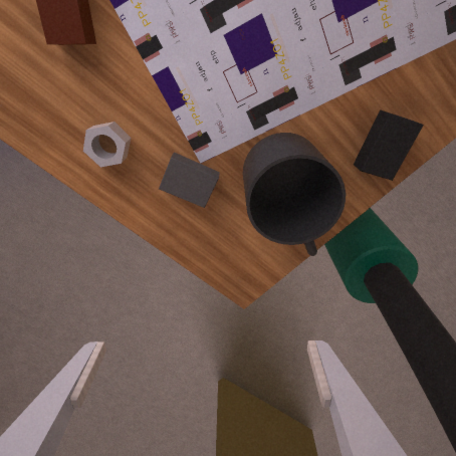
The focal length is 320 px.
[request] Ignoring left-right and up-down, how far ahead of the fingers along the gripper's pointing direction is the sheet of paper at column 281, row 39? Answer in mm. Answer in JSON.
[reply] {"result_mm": 256}
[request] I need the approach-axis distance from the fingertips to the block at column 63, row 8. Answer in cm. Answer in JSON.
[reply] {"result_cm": 22.8}
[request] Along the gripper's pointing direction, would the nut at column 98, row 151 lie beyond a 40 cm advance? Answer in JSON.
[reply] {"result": false}
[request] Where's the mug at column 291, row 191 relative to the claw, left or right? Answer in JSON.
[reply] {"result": "right"}
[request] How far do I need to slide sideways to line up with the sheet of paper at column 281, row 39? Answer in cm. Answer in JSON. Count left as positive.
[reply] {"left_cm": -5.3}
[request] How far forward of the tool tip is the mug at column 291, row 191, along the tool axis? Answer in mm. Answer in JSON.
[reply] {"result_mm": 259}
